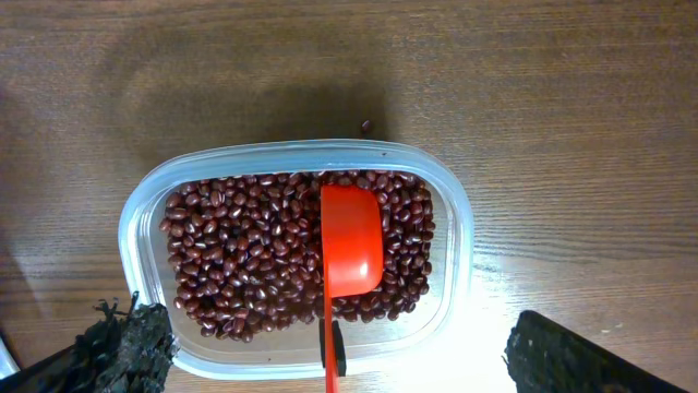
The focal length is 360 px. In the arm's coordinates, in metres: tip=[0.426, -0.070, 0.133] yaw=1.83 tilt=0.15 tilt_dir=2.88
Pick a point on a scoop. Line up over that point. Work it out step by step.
Scoop: at (350, 213)
Spot straight below the gripper: (334, 220)
Error right in the image ≈ 0.008 m
Error up in the image ≈ 0.002 m
Image right, in the arm's axes = (cos(yaw), sin(yaw)) = (cos(1.83), sin(1.83)) = (-0.256, 0.967)
Image up, in the arm's axes = (-sin(yaw), cos(yaw)) = (-0.967, -0.256)
Move = error right * image right + error up * image up = 0.008 * (-0.256, 0.967) + 0.002 * (-0.967, -0.256) = (-0.004, 0.007) m
Goal = tip + move = (0.426, -0.070) + (-0.004, 0.007) = (0.422, -0.063) m
Distance to move = sqrt((-0.004)^2 + 0.007^2) = 0.008 m
Lined up before the move (within 0.02 m)? 0.008 < 0.02, so yes
